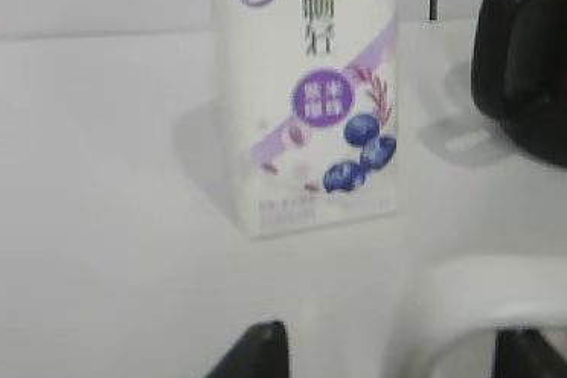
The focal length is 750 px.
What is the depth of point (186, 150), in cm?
29.2
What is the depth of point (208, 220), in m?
0.251
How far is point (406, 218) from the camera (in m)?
0.251
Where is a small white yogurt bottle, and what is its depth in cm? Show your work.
Pixel: (308, 63)
Opposite edges: (215, 39), (397, 21)
Size in the image = sqrt((397 - 215)**2 + (39 - 21)**2) = 183 px
Physical size ~ 5.4 cm
Depth = focal length * physical size / size in the image = 750 * 5.4 / 183 = 22.1 cm
